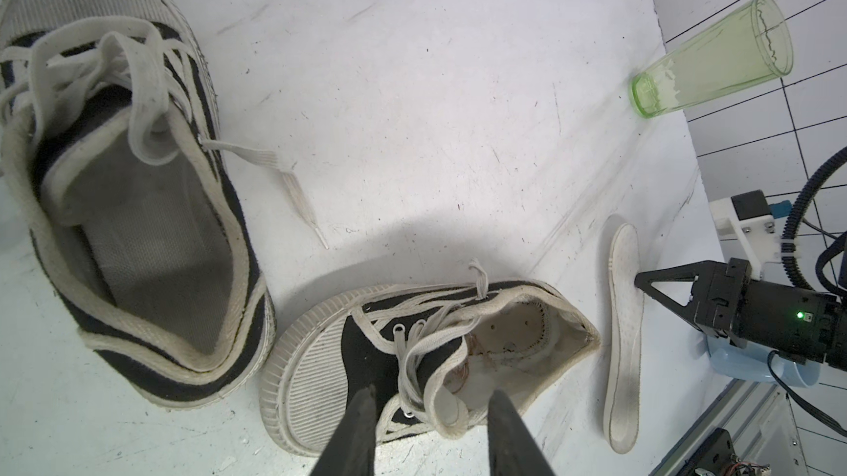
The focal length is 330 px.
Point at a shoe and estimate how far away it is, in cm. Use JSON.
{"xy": [439, 344], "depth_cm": 19.1}
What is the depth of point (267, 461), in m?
0.217
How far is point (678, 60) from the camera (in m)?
0.374
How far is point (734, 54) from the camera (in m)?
0.339
